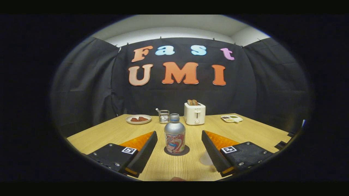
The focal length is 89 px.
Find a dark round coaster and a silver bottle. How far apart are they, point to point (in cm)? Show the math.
Dark round coaster: pixel (187, 150), depth ≈ 29.3 cm
Silver bottle: pixel (175, 134), depth ≈ 25.2 cm
Difference in the image plane ≈ 11.2 cm
Depth difference = 29.3 - 25.2 = 4.1 cm
Total distance = √(difference in the image plane² + depth difference²) = √(11.2² + 4.1²) = 11.9 cm
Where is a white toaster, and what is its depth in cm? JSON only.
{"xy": [194, 114], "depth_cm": 52.7}
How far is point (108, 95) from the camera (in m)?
0.808
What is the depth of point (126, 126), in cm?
51.2
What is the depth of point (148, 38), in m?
0.803
